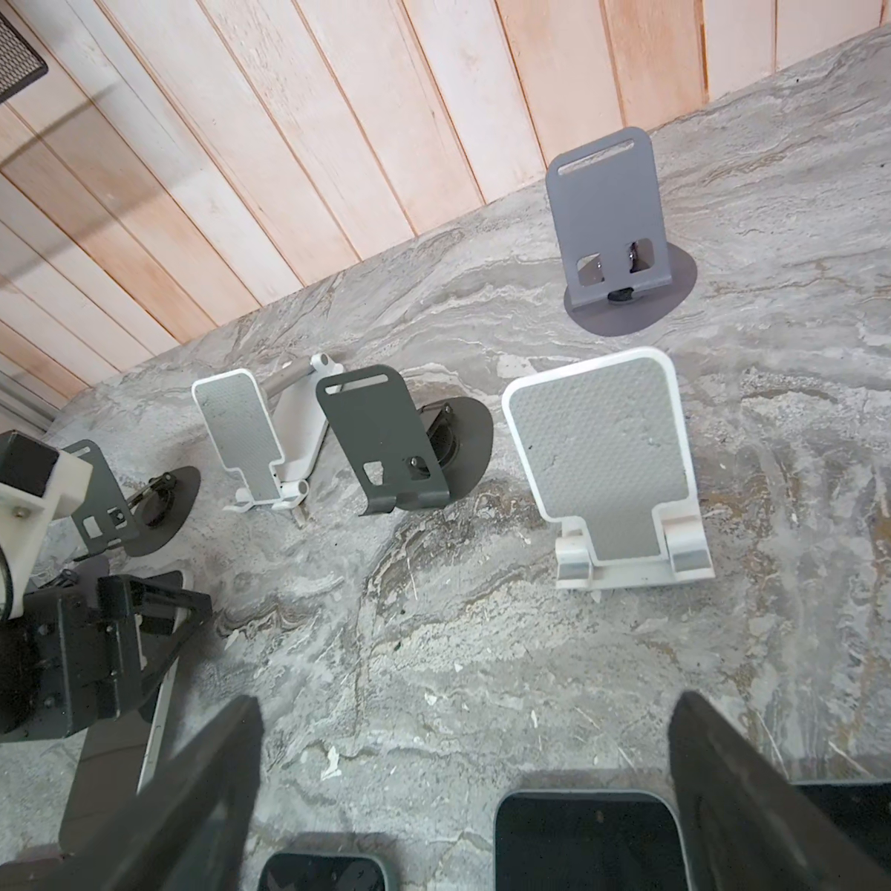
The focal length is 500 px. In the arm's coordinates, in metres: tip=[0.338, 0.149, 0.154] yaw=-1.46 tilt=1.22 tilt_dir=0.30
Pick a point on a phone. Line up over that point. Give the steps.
Phone: at (569, 840)
Going straight down, the gripper lands at: (618, 800)
Gap right in the image ≈ -0.020 m
Gap up in the image ≈ -0.011 m
Image right, in the arm's axes = (cos(yaw), sin(yaw)) = (cos(-1.46), sin(-1.46)) = (0.111, -0.994)
Image up, in the arm's axes = (-sin(yaw), cos(yaw)) = (0.994, 0.111)
Move = gap right × image right + gap up × image up = -0.020 × (0.111, -0.994) + (-0.011) × (0.994, 0.111) = (-0.013, 0.019) m
Goal = tip + move = (0.338, 0.149) + (-0.013, 0.019) = (0.325, 0.168) m
Length of the move = √((-0.013)² + 0.019²) = 0.023 m
Already lined up (within 0.02 m)? 0.023 ≥ 0.02, so no
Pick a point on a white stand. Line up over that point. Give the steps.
White stand: at (268, 437)
Going straight down, the gripper lands at: (618, 800)
Gap right in the image ≈ -0.198 m
Gap up in the image ≈ 0.209 m
Image right, in the arm's axes = (cos(yaw), sin(yaw)) = (cos(-1.46), sin(-1.46)) = (0.111, -0.994)
Image up, in the arm's axes = (-sin(yaw), cos(yaw)) = (0.994, 0.111)
Move = gap right × image right + gap up × image up = -0.198 × (0.111, -0.994) + 0.209 × (0.994, 0.111) = (0.186, 0.220) m
Goal = tip + move = (0.338, 0.149) + (0.186, 0.220) = (0.524, 0.369) m
Length of the move = √(0.186² + 0.220²) = 0.288 m
Already lined up (within 0.02 m)? 0.288 ≥ 0.02, so no
